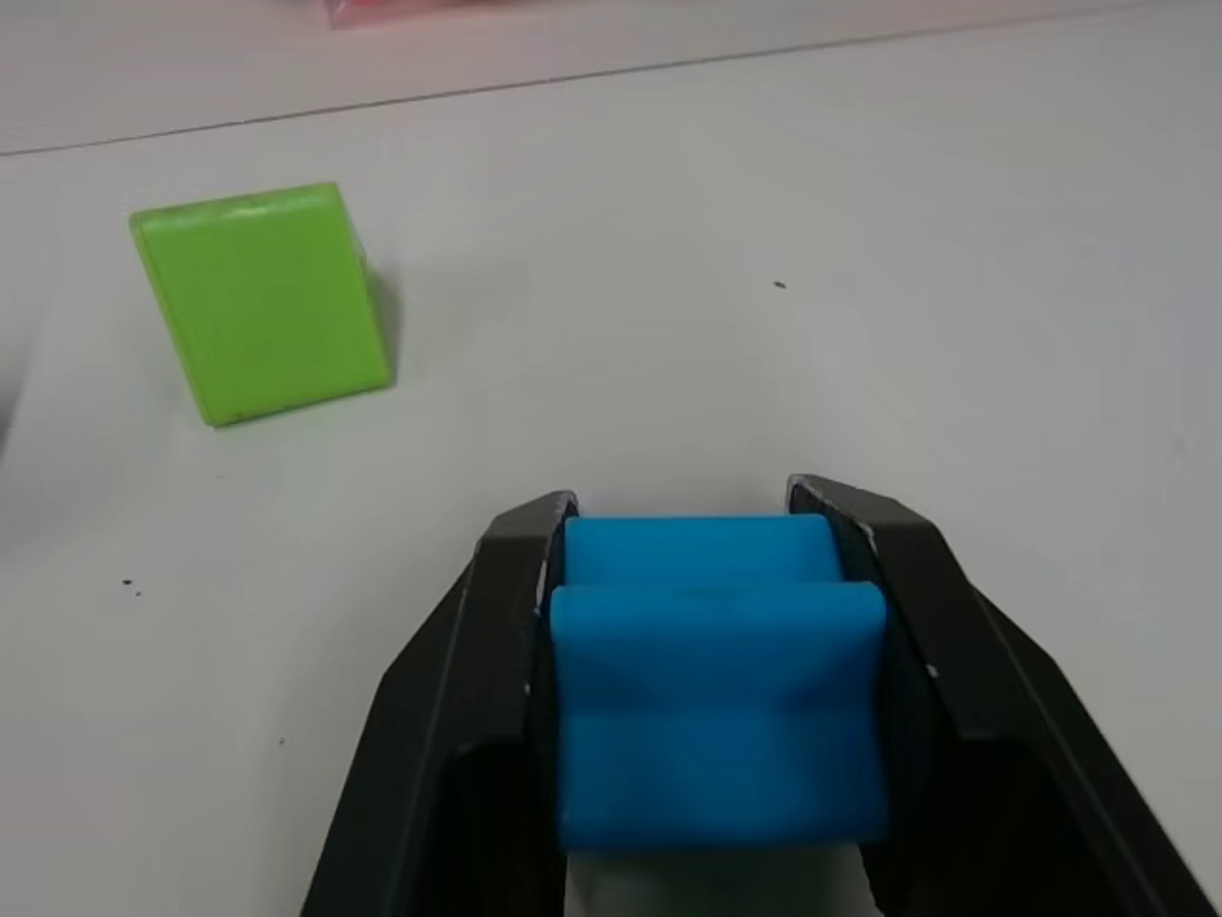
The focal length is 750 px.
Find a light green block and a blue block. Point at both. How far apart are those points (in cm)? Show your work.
Light green block: pixel (258, 298), depth ≈ 12.4 cm
Blue block: pixel (716, 679), depth ≈ 6.8 cm
Difference in the image plane ≈ 8.2 cm
Depth difference = 12.4 − 6.8 = 5.6 cm
Straight-line distance = √(difference in the image plane² + depth difference²) = √(8.2² + 5.6²) = 9.9 cm
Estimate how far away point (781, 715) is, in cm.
6.9
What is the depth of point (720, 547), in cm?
8.1
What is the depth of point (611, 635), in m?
0.067
